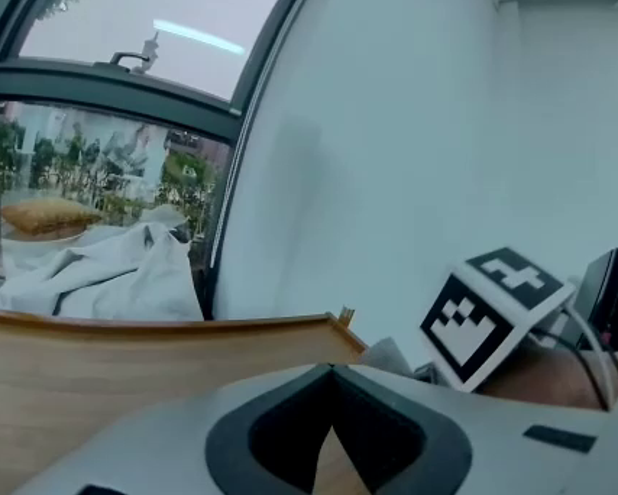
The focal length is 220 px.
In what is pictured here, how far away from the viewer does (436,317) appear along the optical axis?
12.4cm

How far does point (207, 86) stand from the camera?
549 millimetres

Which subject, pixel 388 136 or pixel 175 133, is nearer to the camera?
pixel 388 136

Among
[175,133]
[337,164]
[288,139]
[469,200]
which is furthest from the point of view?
[175,133]

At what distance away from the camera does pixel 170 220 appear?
2.212 ft

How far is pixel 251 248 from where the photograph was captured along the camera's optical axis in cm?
56.1

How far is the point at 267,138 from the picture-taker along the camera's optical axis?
0.54 metres

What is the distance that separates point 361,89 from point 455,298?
0.43 metres

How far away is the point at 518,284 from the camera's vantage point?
8.8 centimetres

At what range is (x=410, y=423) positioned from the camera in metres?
0.05

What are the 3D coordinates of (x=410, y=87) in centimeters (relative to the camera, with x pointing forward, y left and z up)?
(30.9, -16.9, 27.9)

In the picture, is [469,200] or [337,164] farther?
[337,164]

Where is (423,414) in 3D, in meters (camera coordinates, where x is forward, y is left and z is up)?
(0.054, -0.037, -0.054)

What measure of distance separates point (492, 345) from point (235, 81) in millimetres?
820

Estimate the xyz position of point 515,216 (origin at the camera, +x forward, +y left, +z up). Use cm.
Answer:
(21.2, -26.5, 4.4)

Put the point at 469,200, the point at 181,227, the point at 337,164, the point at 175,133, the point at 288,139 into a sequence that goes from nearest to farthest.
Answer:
1. the point at 469,200
2. the point at 337,164
3. the point at 288,139
4. the point at 175,133
5. the point at 181,227

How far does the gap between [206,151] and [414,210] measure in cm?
64.9

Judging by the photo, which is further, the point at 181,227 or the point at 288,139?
the point at 181,227

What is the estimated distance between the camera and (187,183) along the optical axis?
0.66 m

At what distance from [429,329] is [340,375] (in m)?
0.08

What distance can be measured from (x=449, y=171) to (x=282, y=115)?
1.369 feet

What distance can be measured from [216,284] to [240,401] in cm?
66.8

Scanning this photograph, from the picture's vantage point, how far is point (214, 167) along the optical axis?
680 mm
